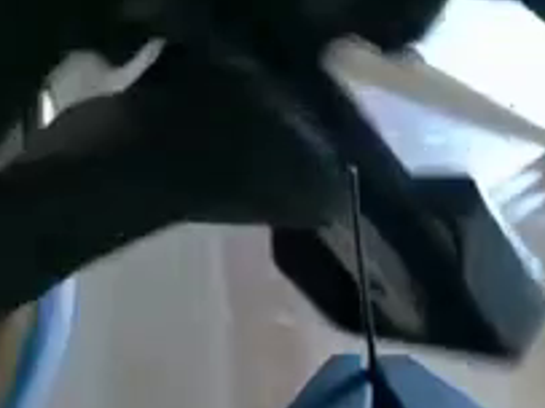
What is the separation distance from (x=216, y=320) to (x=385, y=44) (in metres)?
0.142

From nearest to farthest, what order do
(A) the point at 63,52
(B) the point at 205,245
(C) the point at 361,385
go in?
(C) the point at 361,385 → (A) the point at 63,52 → (B) the point at 205,245

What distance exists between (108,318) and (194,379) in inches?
1.17

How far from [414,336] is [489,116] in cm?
31.9

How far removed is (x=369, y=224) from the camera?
6.31 inches

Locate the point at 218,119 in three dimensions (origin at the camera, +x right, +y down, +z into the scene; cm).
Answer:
(-0.8, -1.2, 12.7)

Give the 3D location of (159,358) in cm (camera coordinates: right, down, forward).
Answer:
(-3.1, 4.3, 24.0)

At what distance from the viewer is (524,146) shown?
18.96 inches

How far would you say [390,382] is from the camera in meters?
0.092

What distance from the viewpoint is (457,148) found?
1.406 feet

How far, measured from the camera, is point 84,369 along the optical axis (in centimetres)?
22.3

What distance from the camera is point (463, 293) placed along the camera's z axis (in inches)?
6.12

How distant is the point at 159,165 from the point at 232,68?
1.7cm

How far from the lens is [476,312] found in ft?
0.513

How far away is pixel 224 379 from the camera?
0.249 metres

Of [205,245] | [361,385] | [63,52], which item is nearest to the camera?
[361,385]

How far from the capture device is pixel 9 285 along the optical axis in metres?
0.121

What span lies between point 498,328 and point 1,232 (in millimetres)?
88

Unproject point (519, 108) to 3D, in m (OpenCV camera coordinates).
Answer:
(0.143, -0.055, 0.503)

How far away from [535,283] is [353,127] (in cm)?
4.9

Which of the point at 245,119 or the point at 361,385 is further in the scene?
the point at 245,119
